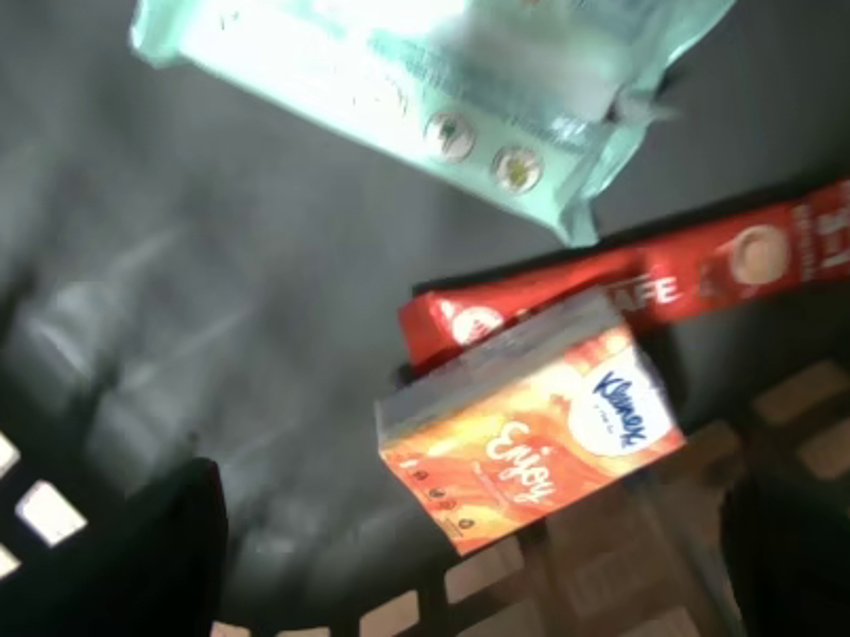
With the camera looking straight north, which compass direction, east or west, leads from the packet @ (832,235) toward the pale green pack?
west
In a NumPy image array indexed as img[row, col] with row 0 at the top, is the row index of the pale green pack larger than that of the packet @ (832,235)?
no
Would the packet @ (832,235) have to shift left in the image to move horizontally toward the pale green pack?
yes
